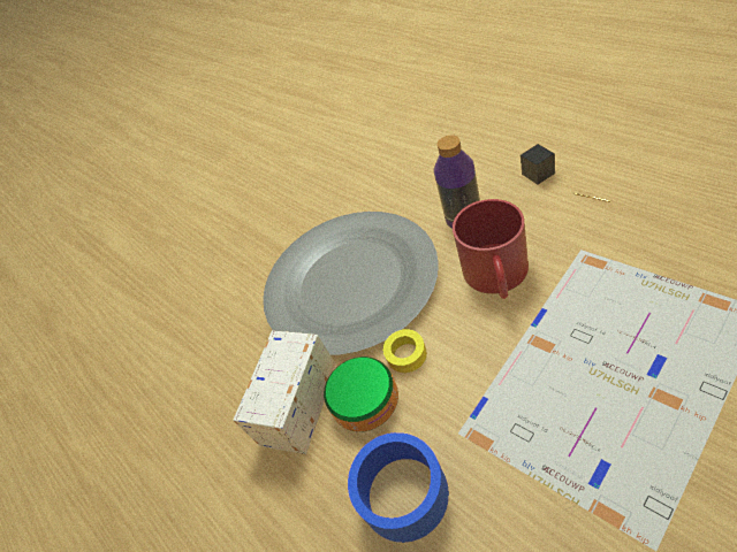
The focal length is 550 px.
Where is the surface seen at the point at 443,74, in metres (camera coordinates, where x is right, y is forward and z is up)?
(0.148, 1.081, 0.395)

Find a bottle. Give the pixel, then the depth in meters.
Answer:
(455, 177), 0.731 meters

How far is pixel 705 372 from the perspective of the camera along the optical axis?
1.904 feet

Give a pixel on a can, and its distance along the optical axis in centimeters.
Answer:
[361,393], 63.7 centimeters

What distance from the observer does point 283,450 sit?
2.150 ft

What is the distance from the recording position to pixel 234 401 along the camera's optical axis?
72.2 cm

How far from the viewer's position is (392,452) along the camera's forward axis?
0.59m

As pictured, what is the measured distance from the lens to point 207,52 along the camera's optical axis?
1.46 meters

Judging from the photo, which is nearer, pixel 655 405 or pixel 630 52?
pixel 655 405

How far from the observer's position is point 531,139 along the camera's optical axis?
88.8 cm

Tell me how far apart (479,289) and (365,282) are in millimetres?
163

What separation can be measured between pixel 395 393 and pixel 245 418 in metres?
0.17

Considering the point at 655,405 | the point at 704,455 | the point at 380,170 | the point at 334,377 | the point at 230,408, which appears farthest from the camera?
the point at 380,170

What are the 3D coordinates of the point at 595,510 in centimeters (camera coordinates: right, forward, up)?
(21.7, 52.7, -22.3)

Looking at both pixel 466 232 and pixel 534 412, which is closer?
pixel 534 412

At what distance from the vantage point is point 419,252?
78.4 cm

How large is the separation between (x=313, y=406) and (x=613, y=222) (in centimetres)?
46.0

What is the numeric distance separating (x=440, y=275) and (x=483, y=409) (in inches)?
8.23

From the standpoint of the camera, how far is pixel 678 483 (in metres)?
0.52
